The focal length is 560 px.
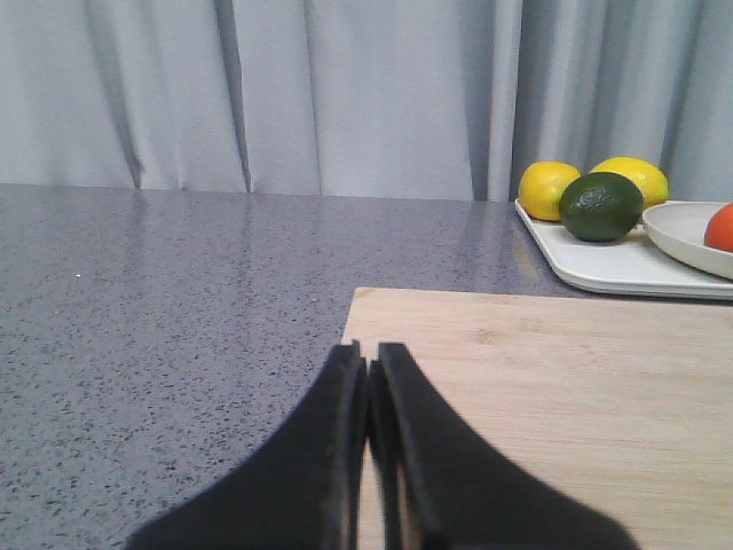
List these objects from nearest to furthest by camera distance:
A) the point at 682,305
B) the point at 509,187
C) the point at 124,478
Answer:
the point at 124,478 < the point at 682,305 < the point at 509,187

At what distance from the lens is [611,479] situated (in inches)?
8.61

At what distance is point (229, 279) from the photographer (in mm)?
435

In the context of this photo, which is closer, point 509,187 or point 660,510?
point 660,510

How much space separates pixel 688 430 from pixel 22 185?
29.95 inches

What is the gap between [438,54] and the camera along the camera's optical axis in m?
0.640

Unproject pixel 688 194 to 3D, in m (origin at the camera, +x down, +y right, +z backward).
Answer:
(-0.069, 0.403, -0.710)

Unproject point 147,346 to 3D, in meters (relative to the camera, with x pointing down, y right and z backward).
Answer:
(0.057, -0.130, -0.332)

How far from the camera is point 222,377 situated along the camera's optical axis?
0.302m

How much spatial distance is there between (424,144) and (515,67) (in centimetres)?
13.6

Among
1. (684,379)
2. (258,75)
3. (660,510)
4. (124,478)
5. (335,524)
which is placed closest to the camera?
(335,524)

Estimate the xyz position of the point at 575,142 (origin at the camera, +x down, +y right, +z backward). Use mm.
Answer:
(-133, 258, -701)

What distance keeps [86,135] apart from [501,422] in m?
0.625

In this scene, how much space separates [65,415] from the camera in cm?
26.9

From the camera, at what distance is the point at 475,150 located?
2.259ft

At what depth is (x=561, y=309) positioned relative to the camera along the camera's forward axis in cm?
35.7

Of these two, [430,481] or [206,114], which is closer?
[430,481]

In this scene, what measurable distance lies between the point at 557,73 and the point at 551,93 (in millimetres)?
23

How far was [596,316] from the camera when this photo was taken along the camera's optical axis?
1.149 feet

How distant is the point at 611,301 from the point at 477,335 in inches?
4.31

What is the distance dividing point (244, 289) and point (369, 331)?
133mm

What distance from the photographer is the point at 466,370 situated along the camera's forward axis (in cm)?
28.6

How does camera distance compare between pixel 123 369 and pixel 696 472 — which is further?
pixel 123 369
